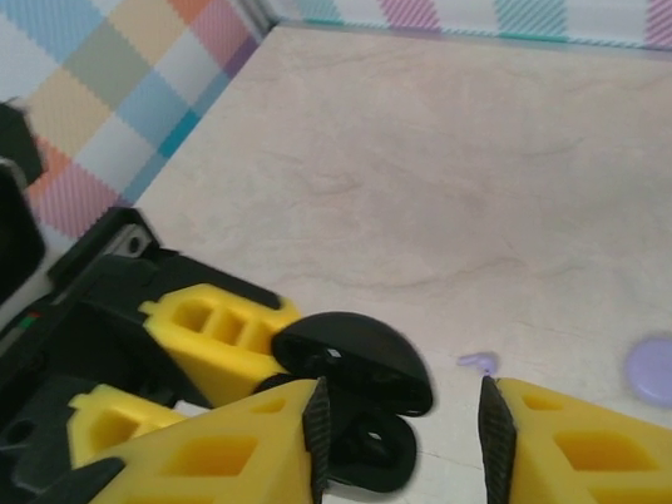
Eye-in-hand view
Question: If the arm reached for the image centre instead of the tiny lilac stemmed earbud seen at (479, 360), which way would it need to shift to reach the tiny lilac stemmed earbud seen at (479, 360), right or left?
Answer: Right

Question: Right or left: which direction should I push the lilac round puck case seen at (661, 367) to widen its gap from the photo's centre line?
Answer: Right

